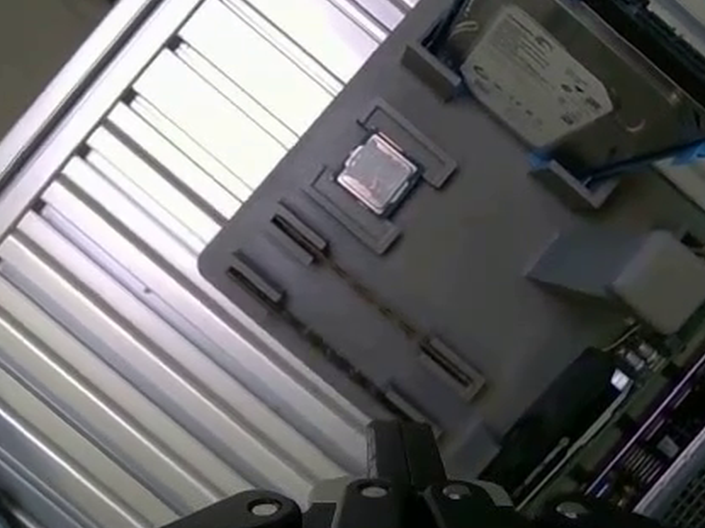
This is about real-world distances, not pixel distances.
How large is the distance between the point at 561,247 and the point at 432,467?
24.5 cm

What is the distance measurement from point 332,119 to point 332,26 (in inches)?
2.12

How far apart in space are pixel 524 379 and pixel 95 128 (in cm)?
27.6

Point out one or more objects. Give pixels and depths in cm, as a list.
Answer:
- small square chip (376, 174): 35.6 cm
- silver hard drive (554, 75): 26.9 cm
- grey holder (486, 270): 37.1 cm

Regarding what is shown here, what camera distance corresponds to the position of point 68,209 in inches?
14.68

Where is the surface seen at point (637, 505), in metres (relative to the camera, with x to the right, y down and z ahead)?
(0.139, 0.118, 0.331)

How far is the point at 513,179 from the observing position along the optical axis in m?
0.368

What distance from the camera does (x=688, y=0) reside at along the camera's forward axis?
14.64 inches

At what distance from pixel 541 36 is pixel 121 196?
240mm

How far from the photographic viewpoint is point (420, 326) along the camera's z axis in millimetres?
371

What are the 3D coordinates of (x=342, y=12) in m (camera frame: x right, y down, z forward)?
(-0.006, -0.140, 0.368)

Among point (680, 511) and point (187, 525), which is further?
point (680, 511)

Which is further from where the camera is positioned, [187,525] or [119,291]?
[119,291]

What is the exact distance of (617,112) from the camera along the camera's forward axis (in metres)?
0.260

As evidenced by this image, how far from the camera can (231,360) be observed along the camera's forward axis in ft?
1.241

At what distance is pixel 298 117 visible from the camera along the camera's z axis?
1.215 ft

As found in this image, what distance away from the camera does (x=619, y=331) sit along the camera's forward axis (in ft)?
1.222

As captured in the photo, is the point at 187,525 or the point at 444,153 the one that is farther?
the point at 444,153
